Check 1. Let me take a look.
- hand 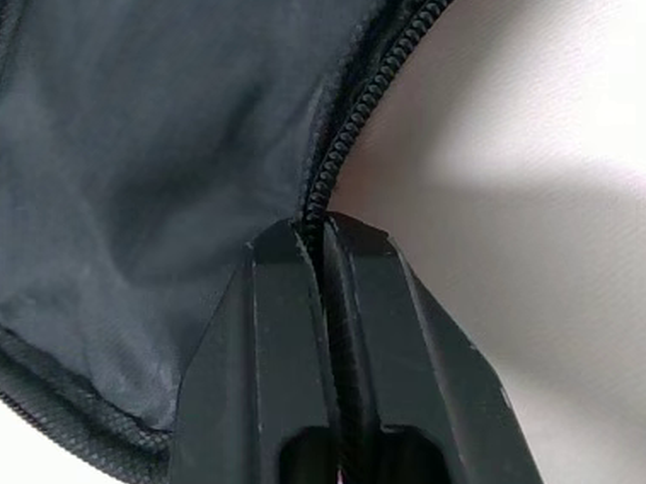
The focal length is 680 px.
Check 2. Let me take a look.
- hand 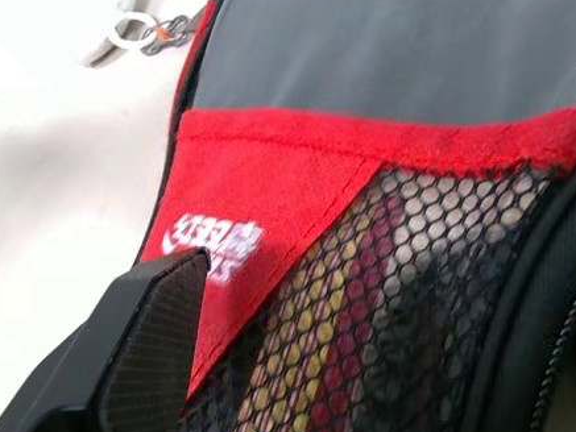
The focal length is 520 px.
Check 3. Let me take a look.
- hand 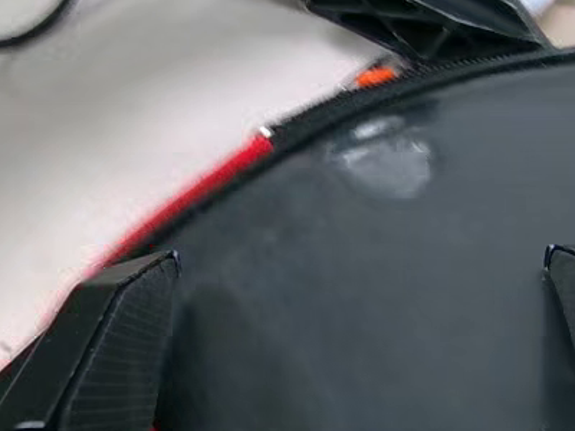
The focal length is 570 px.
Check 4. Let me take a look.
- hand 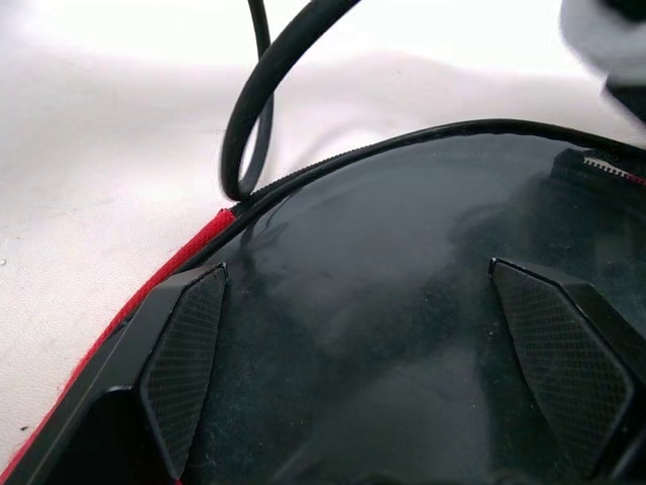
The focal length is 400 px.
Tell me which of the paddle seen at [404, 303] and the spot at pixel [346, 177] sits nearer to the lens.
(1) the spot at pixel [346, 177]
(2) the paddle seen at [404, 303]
(2) the paddle seen at [404, 303]
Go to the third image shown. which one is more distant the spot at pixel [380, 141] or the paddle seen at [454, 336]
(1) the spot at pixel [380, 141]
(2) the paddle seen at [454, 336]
(1) the spot at pixel [380, 141]
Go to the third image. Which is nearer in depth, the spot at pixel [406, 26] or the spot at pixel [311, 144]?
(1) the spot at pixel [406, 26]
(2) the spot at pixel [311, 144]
(2) the spot at pixel [311, 144]
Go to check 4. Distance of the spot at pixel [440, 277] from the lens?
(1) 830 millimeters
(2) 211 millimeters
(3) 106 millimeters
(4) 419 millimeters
(3) 106 millimeters
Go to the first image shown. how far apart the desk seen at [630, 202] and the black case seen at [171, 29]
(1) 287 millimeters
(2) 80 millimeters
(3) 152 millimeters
(2) 80 millimeters
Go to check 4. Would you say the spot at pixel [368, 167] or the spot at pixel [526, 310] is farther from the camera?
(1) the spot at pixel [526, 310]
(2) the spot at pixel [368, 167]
(2) the spot at pixel [368, 167]
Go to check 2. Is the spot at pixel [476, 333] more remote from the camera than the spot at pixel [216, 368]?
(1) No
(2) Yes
(1) No
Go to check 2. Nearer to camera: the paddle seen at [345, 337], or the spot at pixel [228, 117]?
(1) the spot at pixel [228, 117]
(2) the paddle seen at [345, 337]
(2) the paddle seen at [345, 337]
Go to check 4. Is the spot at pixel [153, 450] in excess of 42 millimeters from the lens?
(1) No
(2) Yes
(2) Yes
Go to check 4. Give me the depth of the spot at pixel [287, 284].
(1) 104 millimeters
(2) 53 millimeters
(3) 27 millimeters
(1) 104 millimeters
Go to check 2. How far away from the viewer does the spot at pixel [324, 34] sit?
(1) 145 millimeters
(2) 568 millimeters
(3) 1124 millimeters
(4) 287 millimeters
(1) 145 millimeters
